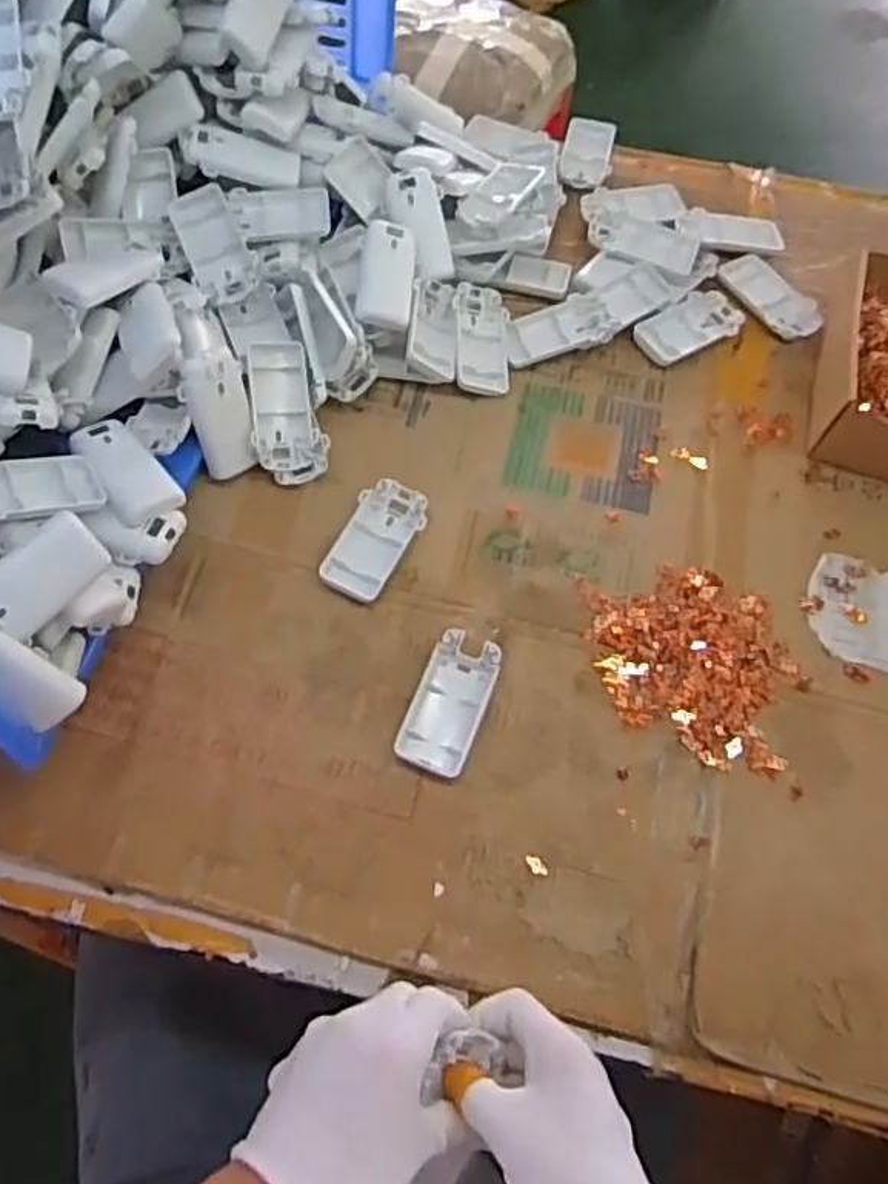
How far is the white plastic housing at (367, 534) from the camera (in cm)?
65.0
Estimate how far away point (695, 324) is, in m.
0.74
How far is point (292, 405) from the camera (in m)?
0.65
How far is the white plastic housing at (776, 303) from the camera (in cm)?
76.6
